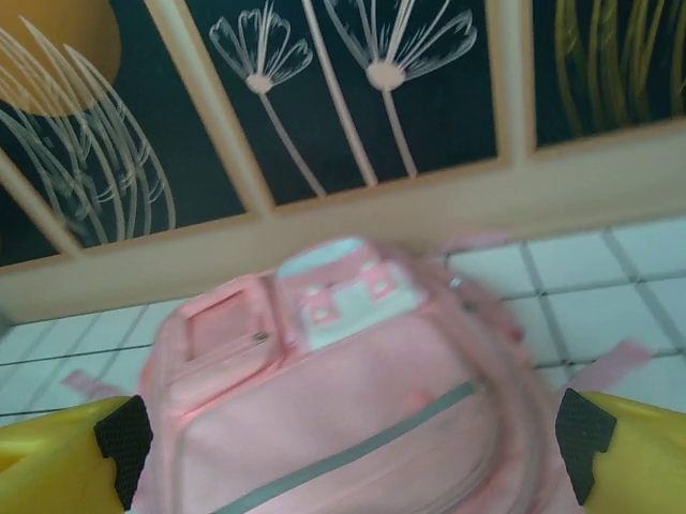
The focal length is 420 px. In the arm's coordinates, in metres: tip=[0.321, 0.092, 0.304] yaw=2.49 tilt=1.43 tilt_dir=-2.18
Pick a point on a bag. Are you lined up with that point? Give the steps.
Bag: pixel (354, 406)
Spot straight below the gripper: below the picture
Offset right in the picture: about -0.049 m
Offset up in the picture: about 0.130 m
Picture right, in the arm's axes = (cos(yaw), sin(yaw)) = (cos(2.49), sin(2.49)) = (-0.795, 0.606)
Picture up, in the arm's axes = (-sin(yaw), cos(yaw)) = (-0.606, -0.795)
Move = offset right * picture right + offset up * picture up = -0.049 * (-0.795, 0.606) + 0.130 * (-0.606, -0.795) = (-0.040, -0.133) m
Target = tip + move = (0.321, 0.092) + (-0.040, -0.133) = (0.281, -0.041) m
Distance to move = sqrt((-0.040)^2 + (-0.133)^2) = 0.139 m
Lined up (within 0.02 m)? 0.139 >= 0.02, so no
